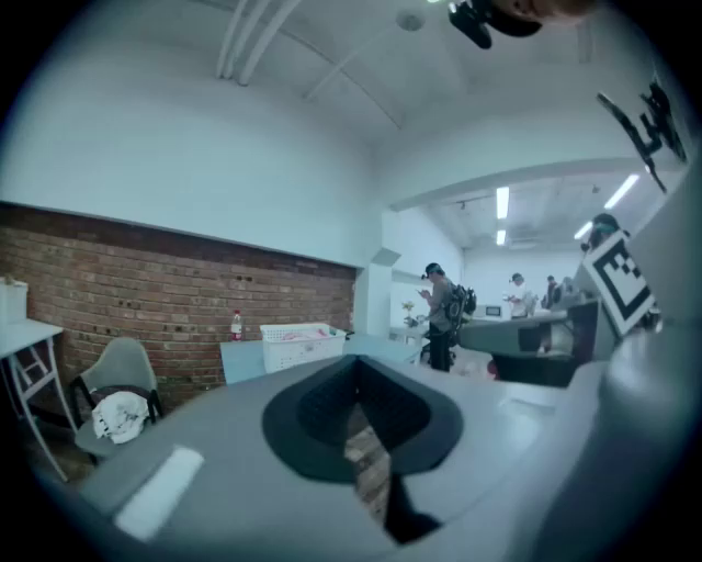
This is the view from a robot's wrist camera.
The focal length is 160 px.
Using depth, how far is the spot at (359,228) from the spot at (280,189) (m)?
About 0.87 meters, straight-line.
Nearer to camera: the basket, or the spot at (480,284)?
The basket is closer to the camera.
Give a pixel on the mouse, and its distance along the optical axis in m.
I can't spot any mouse.
